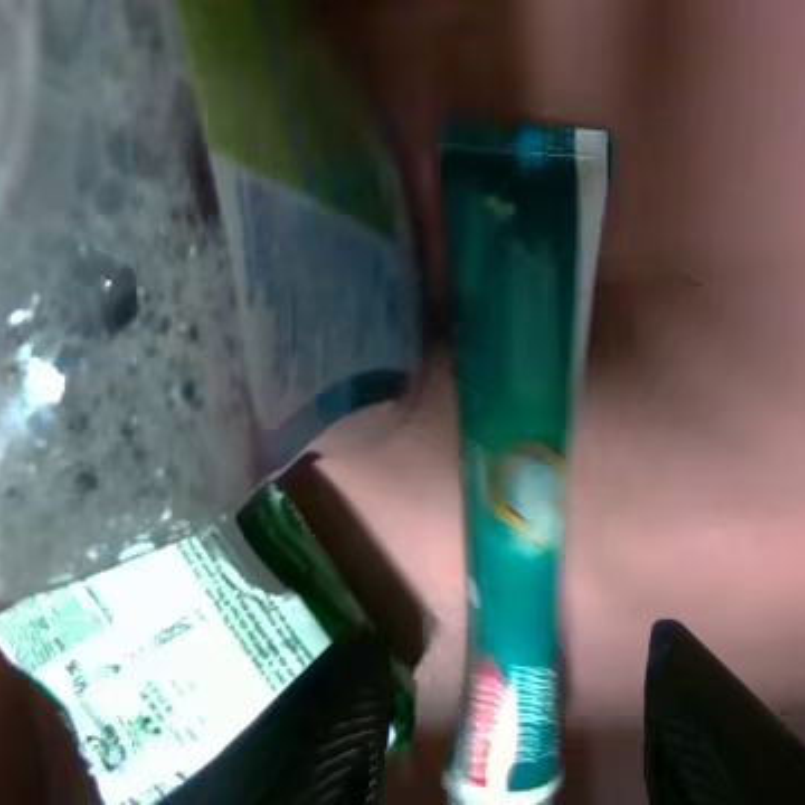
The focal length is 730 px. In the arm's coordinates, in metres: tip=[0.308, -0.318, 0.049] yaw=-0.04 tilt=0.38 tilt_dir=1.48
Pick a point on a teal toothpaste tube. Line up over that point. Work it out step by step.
Teal toothpaste tube: pixel (526, 171)
Spot straight below the gripper: (489, 559)
Error right in the image ≈ 0.005 m
Error up in the image ≈ 0.073 m
Image right, in the arm's axes = (cos(yaw), sin(yaw)) = (cos(-0.04), sin(-0.04)) = (0.999, -0.040)
Image up, in the arm's axes = (-sin(yaw), cos(yaw)) = (0.040, 0.999)
Move = error right × image right + error up × image up = 0.005 × (0.999, -0.040) + 0.073 × (0.040, 0.999) = (0.008, 0.073) m
New position = tip + move = (0.308, -0.318) + (0.008, 0.073) = (0.316, -0.245) m
Distance to move = √(0.008² + 0.073²) = 0.073 m
Lined up to begin with (within 0.02 m)? 0.073 ≥ 0.02, so no
